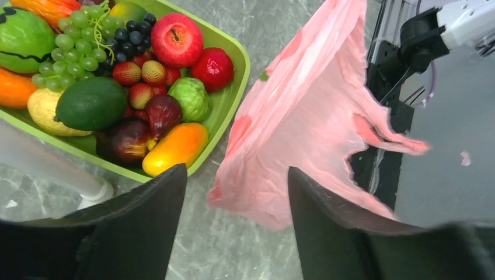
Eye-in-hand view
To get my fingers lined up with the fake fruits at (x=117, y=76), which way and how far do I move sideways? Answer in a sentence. Laterally, the fake fruits at (x=117, y=76) lies away from the gripper tips by 0.186 meters left.
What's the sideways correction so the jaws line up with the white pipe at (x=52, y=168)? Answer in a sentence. The side offset from the fingertips to the white pipe at (x=52, y=168) works out to 0.163 meters left.
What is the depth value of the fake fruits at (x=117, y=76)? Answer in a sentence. The fake fruits at (x=117, y=76) has a depth from the camera of 0.366 meters.
